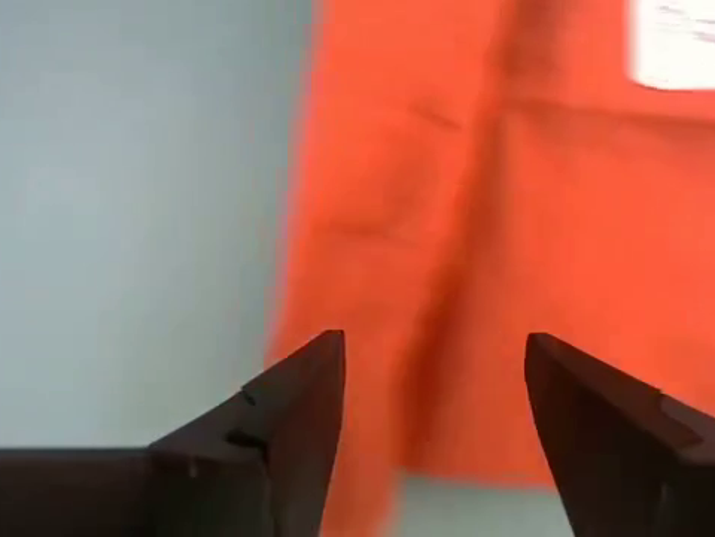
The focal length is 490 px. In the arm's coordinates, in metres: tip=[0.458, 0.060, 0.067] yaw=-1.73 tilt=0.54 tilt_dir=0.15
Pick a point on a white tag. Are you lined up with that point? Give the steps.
White tag: at (702, 42)
Where the gripper would land: (451, 351)
Error right in the picture ≈ 0.084 m
Error up in the picture ≈ 0.101 m
Picture right, in the arm's axes = (cos(yaw), sin(yaw)) = (cos(-1.73), sin(-1.73)) = (-0.159, -0.987)
Picture up, in the arm's axes = (-sin(yaw), cos(yaw)) = (0.987, -0.159)
Move = error right × picture right + error up × picture up = 0.084 × (-0.159, -0.987) + 0.101 × (0.987, -0.159) = (0.086, -0.099) m
New position = tip + move = (0.458, 0.060) + (0.086, -0.099) = (0.544, -0.039) m
Distance to move = √(0.086² + (-0.099)²) = 0.131 m
Lined up (within 0.02 m)? 0.131 ≥ 0.02, so no
